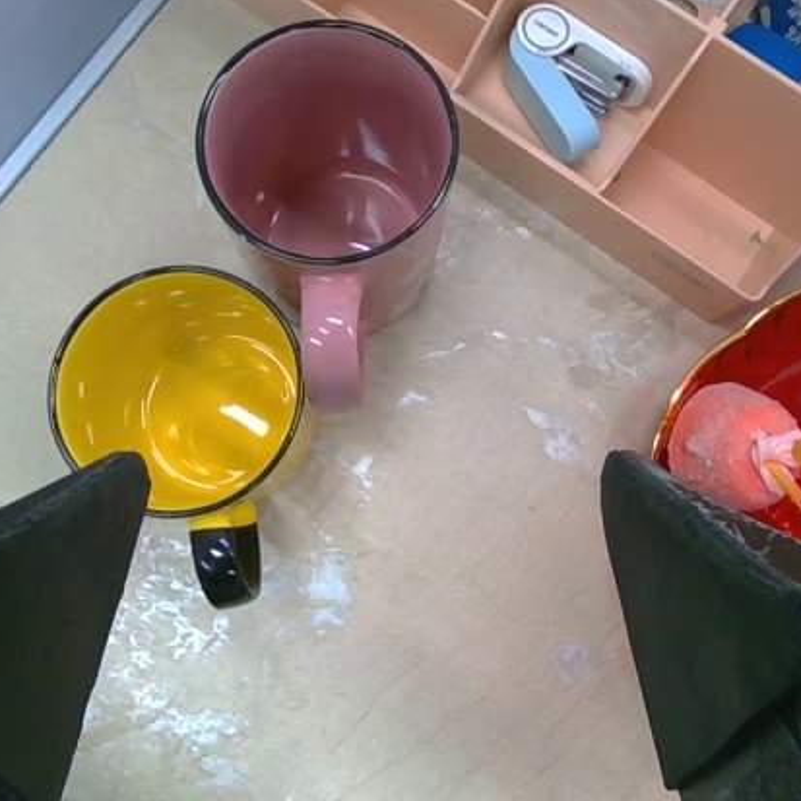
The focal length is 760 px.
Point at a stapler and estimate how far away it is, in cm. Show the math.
Position in the image: (569, 74)
Edge pixels: (516, 26), (605, 115)
Span in pixels = √((605 − 516)² + (115 − 26)²) = 126 px
True span ≈ 5.7 cm
Depth = focal length × true span / span in pixels = 760 × 5.7 / 126 = 34.4 cm
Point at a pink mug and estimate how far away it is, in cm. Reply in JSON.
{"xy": [328, 130], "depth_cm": 31.2}
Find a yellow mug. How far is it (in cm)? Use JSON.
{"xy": [177, 369], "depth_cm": 33.7}
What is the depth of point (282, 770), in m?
0.315
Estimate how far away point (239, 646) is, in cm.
32.4
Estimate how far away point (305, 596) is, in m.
0.330
